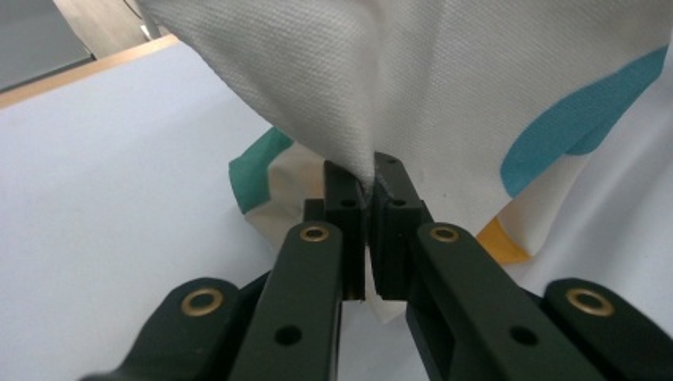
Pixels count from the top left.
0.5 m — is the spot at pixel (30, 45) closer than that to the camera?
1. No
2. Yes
1
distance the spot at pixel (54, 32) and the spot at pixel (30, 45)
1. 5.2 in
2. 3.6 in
2
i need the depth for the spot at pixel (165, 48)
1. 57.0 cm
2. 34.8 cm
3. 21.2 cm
2
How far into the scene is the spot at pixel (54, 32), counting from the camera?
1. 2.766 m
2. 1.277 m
2
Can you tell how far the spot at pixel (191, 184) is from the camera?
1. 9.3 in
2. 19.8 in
1
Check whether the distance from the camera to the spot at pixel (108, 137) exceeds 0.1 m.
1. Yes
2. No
1
